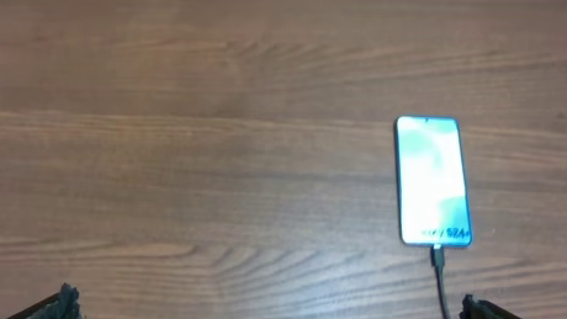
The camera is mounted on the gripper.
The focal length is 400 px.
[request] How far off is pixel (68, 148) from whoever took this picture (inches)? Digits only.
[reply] 19.0
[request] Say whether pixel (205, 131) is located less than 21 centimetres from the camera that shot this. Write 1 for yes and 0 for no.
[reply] 0
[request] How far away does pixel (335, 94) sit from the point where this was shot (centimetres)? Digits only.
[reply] 51.9
